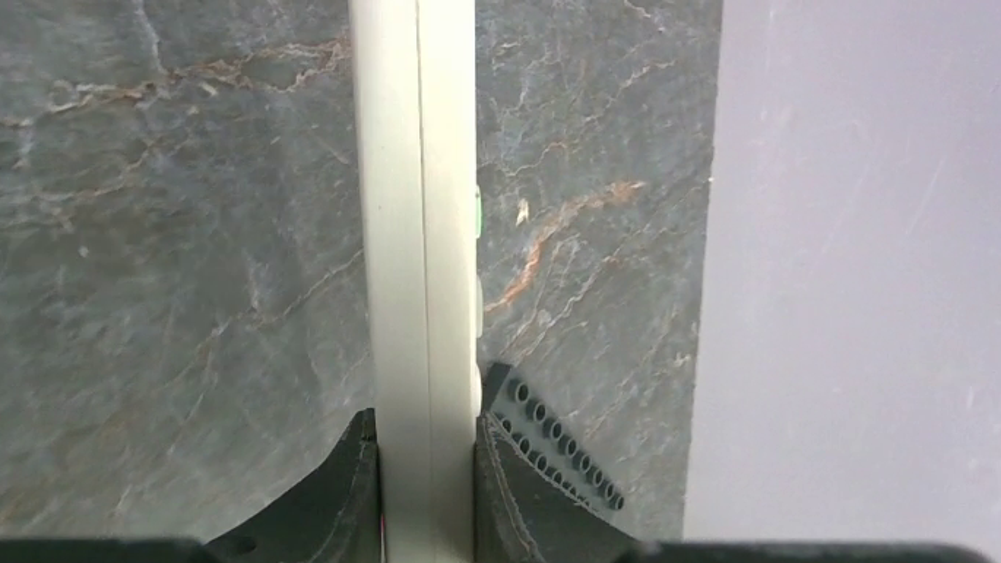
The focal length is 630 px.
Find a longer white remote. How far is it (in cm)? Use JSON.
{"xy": [411, 37], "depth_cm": 9.7}
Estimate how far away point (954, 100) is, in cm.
34.4
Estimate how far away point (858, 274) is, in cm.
38.6
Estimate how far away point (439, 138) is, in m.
0.10
